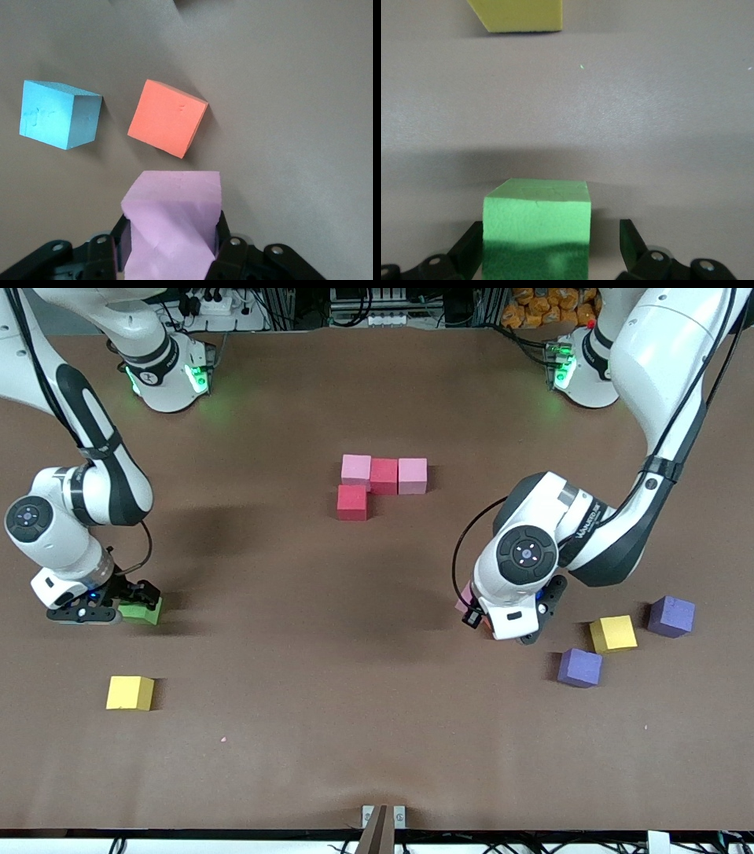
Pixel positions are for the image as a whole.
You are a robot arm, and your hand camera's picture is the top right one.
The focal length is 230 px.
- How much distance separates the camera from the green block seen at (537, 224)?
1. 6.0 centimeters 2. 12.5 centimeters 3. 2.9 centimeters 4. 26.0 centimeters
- 2. 12.5 centimeters
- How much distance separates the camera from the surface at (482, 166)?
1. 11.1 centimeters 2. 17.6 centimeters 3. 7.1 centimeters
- 2. 17.6 centimeters
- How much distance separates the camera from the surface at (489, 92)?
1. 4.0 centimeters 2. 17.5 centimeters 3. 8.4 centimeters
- 2. 17.5 centimeters
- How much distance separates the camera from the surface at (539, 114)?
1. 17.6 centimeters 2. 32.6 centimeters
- 1. 17.6 centimeters
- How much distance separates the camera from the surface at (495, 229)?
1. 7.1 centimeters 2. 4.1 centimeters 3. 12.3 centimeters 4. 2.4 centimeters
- 3. 12.3 centimeters
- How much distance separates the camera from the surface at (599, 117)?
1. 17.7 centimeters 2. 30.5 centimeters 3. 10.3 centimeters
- 1. 17.7 centimeters
